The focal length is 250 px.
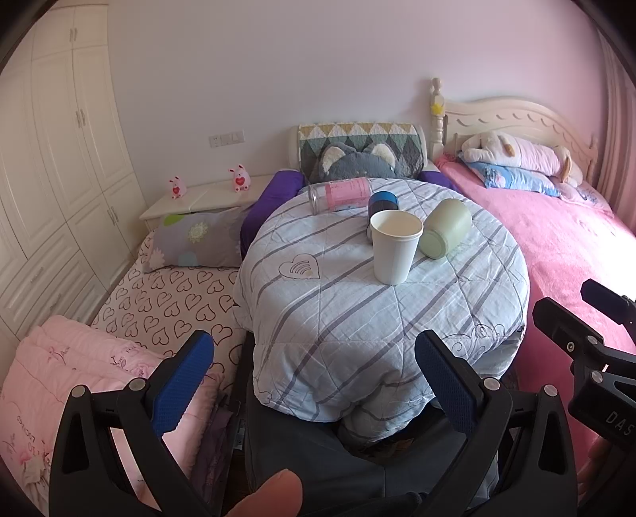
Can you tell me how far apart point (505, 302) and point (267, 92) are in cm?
150.2

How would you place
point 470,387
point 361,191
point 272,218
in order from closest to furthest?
point 470,387, point 361,191, point 272,218

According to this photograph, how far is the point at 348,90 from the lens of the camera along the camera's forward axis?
3.716 feet

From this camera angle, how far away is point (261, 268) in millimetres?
408

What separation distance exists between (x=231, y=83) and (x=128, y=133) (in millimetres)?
999

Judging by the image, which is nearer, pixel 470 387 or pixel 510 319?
pixel 470 387

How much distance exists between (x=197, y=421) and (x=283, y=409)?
0.290 m

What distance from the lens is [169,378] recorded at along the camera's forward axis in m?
0.072

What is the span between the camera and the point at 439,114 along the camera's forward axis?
106.4 cm

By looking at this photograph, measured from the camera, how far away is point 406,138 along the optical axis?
1120 mm

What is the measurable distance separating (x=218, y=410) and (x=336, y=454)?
0.383m

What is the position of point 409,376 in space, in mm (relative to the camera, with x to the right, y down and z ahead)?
(120, 142, 263)

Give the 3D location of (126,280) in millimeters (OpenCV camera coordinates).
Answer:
(-1080, 113, 1119)

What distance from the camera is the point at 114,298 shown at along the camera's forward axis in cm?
101.0

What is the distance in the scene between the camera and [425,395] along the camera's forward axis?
281mm

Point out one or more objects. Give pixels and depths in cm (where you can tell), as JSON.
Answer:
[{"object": "pink label", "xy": [340, 194], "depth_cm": 50.2}, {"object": "blue band", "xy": [382, 203]}, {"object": "striped blue quilt", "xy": [357, 317], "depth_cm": 30.5}, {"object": "white paper cup", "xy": [395, 251], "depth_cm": 30.2}, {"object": "nightstand", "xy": [203, 199], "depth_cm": 138.0}, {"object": "pale green cup", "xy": [445, 227], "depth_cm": 35.1}]

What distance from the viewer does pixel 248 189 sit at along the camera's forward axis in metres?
1.371

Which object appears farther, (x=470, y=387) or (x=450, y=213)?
(x=450, y=213)
